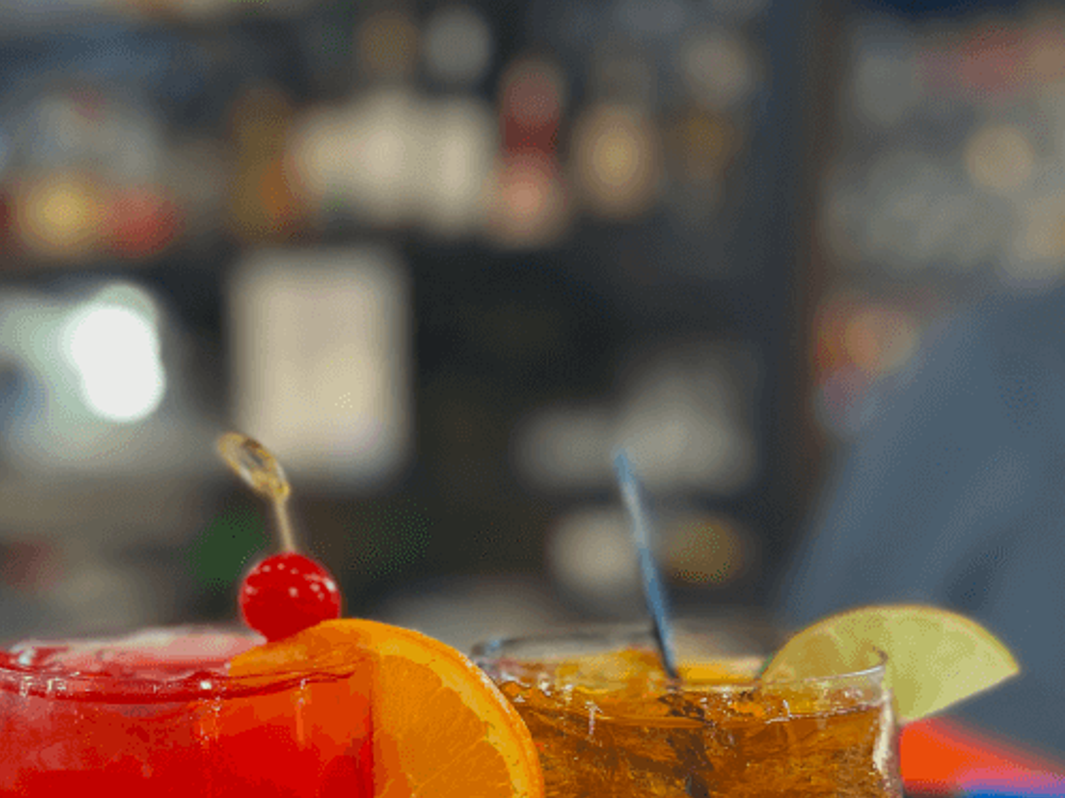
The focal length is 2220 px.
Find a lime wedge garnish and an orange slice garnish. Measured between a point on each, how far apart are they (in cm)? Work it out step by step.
Lime wedge garnish: pixel (908, 653), depth: about 42.6 cm
Orange slice garnish: pixel (425, 724), depth: about 40.0 cm
Difference in the image plane: about 9.3 cm
Depth difference = 42.6 - 40.0 = 2.6 cm
Distance = sqrt(difference in the image plane^2 + depth difference^2) = sqrt(9.3^2 + 2.6^2) = 9.7 cm
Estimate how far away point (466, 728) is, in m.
0.393
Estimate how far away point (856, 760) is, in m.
0.398
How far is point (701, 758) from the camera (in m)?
0.388
